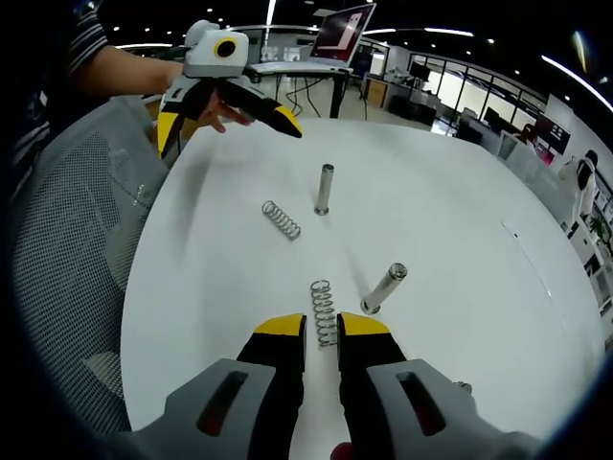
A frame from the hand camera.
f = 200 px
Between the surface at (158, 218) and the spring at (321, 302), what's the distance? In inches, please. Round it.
8 inches
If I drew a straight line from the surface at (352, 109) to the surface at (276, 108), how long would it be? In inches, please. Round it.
161 inches
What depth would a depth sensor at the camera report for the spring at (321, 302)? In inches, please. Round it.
6 inches
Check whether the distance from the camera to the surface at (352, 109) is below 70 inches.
no
